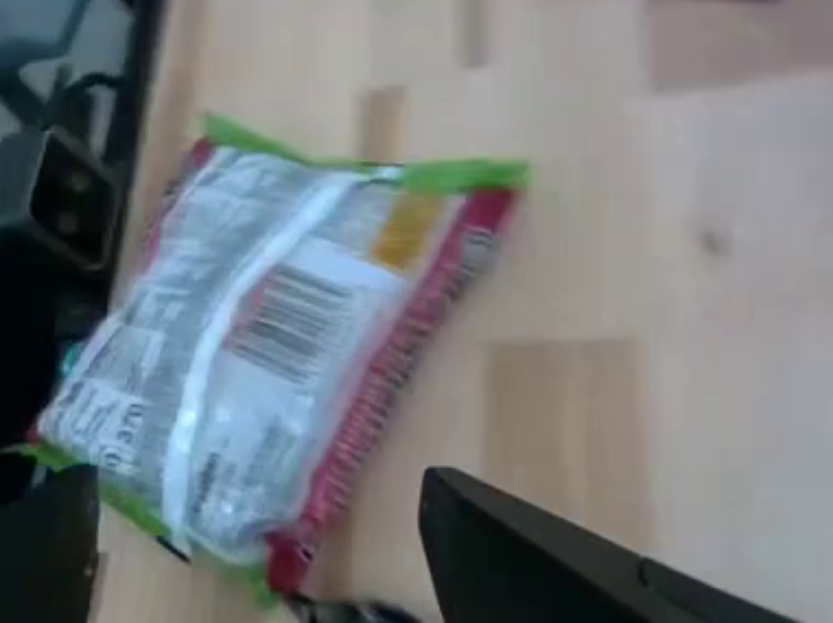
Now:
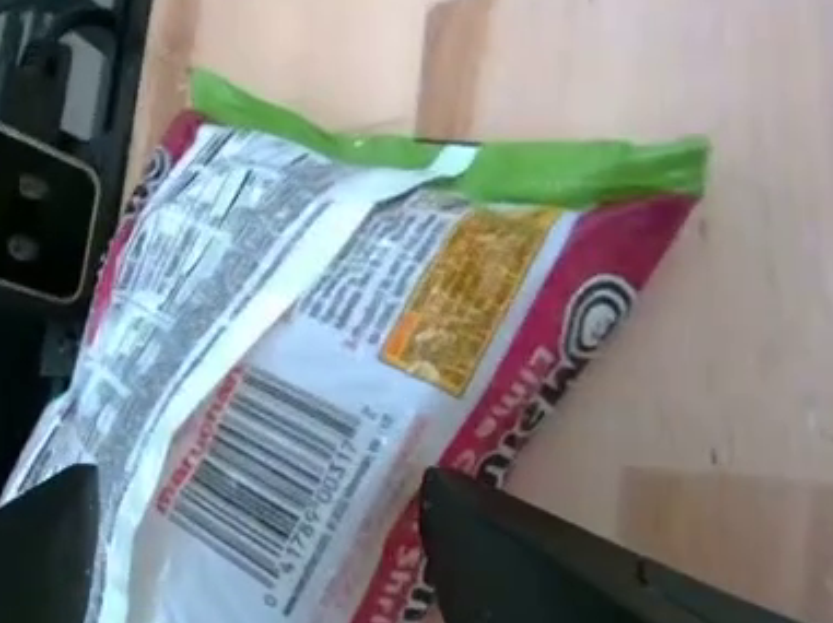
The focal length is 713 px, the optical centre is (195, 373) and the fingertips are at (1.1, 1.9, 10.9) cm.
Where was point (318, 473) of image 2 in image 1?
[328, 319]
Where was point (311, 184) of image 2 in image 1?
[304, 178]
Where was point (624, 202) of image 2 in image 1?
[486, 190]
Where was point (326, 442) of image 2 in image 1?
[333, 303]
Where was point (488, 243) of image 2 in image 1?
[417, 205]
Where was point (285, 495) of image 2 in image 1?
[307, 332]
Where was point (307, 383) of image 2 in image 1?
[319, 272]
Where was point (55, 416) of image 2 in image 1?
[116, 323]
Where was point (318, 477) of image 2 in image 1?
[328, 322]
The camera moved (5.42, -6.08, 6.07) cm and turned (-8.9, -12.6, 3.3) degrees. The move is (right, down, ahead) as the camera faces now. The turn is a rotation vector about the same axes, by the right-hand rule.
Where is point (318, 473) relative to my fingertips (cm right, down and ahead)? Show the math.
Same point in image 1: (328, 319)
Lens distortion: small
With the camera's turn undone = (328, 319) rotated by (8.9, 12.6, -3.3) degrees = (499, 184)
Disparity in y = 184 - 473 = -289 px
Pixels from centre = 184 - 373 = -189 px
Depth = (focal length * move down - pixels from centre * move ahead) / disparity = (713 * (-6.08) - (-189) * 6.07) / (-289) = (-4335.04 - (-1147.23)) / (-289) = -3187.81 / (-289) = 11.0 cm
Right of the camera = (x - centre x) * depth / focal length = (318 - 195) * 11.0 / 713 = 1.9 cm
Down from the camera = (y - centre y) * depth / focal length = (473 - 373) * 11.0 / 713 = 1.5 cm
From the fingertips = (right, down, depth) - fingertips = (1.9, 1.5, 11.0) - (1.1, 1.9, 10.9) = (0.8, -0.4, 0.1) cm
Between the fingers? yes
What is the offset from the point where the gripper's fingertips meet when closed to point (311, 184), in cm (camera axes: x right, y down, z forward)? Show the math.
Same point in image 1: (304, 178)
Lens distortion: small
With the camera's turn undone = (304, 178) rotated by (8.9, 12.6, -3.3) degrees = (469, 24)
Disparity in y = 24 - 184 = -160 px
Pixels from centre = 24 - 373 = -349 px
Depth = (focal length * move down - pixels from centre * move ahead) / disparity = (713 * (-6.08) - (-349) * 6.07) / (-160) = (-4335.04 - (-2118.43)) / (-160) = -2216.61 / (-160) = 13.9 cm
Right of the camera = (x - centre x) * depth / focal length = (311 - 195) * 13.9 / 713 = 2.3 cm
Down from the camera = (y - centre y) * depth / focal length = (184 - 373) * 13.9 / 713 = -3.7 cm
From the fingertips = (right, down, depth) - fingertips = (2.3, -3.7, 13.9) - (1.1, 1.9, 10.9) = (1.2, -5.6, 3.0) cm
Between the fingers? no
